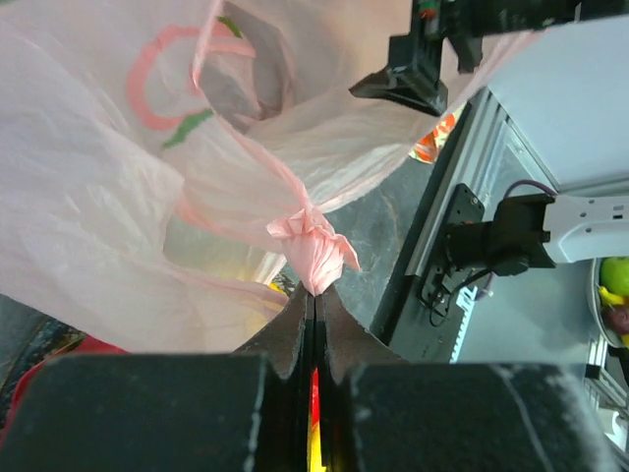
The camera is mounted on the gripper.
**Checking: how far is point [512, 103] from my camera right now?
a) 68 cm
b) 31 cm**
a)

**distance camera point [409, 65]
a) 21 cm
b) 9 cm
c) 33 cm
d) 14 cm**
a)

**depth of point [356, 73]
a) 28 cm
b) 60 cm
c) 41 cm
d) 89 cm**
c)

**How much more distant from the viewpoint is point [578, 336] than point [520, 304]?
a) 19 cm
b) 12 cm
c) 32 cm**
b)

